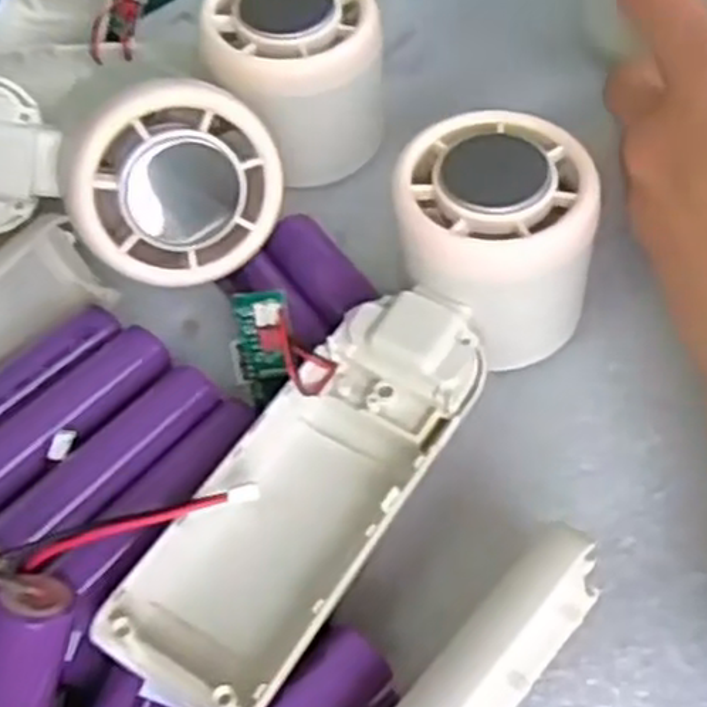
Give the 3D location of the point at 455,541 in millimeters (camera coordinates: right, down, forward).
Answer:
(28, 49, 257)

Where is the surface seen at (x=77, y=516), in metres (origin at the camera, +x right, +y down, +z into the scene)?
(-0.065, 0.038, 0.249)

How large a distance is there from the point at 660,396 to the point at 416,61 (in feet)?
0.54

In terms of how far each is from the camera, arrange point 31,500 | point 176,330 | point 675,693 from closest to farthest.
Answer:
point 675,693 < point 31,500 < point 176,330

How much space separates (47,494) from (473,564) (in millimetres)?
108

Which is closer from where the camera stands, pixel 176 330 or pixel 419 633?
pixel 419 633

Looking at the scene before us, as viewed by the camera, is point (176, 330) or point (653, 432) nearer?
point (653, 432)

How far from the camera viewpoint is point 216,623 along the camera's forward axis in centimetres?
23.1

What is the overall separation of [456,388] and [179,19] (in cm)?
23.5

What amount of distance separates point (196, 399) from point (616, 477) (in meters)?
0.12

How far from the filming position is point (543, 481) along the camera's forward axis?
0.26 m

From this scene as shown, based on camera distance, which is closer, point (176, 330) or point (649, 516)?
point (649, 516)

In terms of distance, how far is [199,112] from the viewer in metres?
0.26

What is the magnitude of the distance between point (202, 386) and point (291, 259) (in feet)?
0.15

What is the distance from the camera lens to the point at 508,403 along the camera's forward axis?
0.27 m

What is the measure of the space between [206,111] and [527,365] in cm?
11.3

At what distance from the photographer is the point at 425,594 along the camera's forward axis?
0.25 meters

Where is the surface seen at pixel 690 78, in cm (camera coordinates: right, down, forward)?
(8.9, -7.3, 23.8)

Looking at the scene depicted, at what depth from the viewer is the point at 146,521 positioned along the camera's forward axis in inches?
9.11

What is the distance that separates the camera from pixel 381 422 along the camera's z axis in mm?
246

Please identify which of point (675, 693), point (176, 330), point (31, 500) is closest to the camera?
point (675, 693)

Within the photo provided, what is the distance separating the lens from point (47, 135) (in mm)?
266

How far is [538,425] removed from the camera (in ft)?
0.88
